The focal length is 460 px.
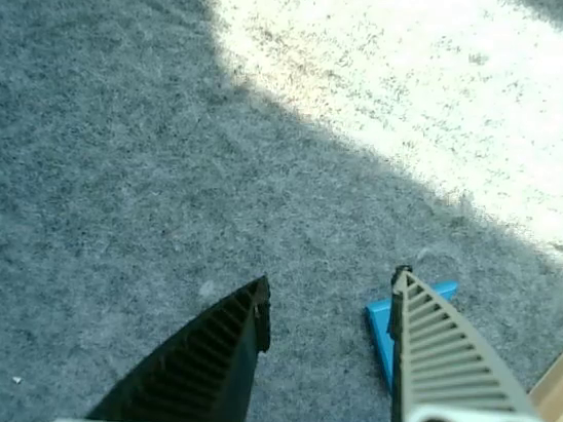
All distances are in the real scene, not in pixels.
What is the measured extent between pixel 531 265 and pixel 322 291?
0.082 m

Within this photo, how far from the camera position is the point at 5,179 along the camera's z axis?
168 mm

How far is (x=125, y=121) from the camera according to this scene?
171 millimetres

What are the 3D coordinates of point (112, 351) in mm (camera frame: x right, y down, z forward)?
(-61, 51, 169)

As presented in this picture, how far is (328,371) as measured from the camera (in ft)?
0.568

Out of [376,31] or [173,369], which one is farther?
[376,31]

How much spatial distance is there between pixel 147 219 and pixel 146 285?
2.4 cm

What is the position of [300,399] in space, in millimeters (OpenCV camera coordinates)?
(7, 71, 173)

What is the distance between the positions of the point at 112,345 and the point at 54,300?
2.6cm

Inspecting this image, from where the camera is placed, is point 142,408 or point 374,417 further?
point 374,417

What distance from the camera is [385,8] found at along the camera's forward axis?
6.90 inches

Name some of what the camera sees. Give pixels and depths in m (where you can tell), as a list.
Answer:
- grey carpet [122,129]: 0.171 m
- light blue triangle [380,330]

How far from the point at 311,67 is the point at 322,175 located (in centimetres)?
4.0

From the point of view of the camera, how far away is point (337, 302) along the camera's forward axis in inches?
6.82

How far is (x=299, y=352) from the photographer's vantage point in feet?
0.567

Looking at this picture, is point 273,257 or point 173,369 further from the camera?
point 273,257

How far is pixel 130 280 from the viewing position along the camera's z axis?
0.557ft

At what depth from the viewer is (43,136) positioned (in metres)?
0.169
